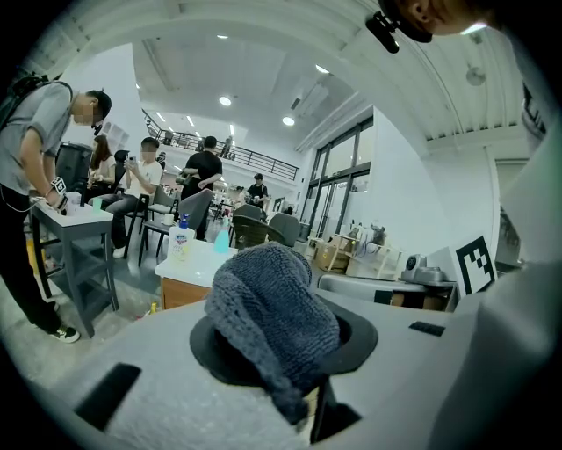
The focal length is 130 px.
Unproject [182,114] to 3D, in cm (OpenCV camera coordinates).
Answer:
(-398.7, -438.6, 369.0)

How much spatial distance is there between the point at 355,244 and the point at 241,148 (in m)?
5.809

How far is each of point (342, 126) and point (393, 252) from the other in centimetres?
424.2

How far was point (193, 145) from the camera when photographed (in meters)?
4.649

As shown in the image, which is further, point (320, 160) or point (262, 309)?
point (320, 160)

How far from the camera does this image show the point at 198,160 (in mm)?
1545

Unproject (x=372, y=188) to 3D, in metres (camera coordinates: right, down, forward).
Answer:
(1.959, -0.746, 2.469)

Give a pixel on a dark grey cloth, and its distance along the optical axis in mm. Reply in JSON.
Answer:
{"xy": [267, 311], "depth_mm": 66}

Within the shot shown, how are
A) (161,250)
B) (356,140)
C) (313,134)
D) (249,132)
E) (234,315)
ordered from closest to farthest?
(234,315) < (161,250) < (356,140) < (313,134) < (249,132)

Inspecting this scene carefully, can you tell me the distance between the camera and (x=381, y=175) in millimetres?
2295

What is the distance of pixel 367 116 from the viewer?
2.953 m

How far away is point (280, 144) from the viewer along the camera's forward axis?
568.3 centimetres

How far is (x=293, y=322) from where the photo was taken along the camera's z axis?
0.064m

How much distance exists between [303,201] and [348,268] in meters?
3.714

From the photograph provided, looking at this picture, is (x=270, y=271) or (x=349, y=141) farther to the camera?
(x=349, y=141)

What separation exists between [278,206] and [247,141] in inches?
129.74

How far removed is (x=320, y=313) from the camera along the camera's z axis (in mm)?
64

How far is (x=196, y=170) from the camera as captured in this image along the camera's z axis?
5.046ft
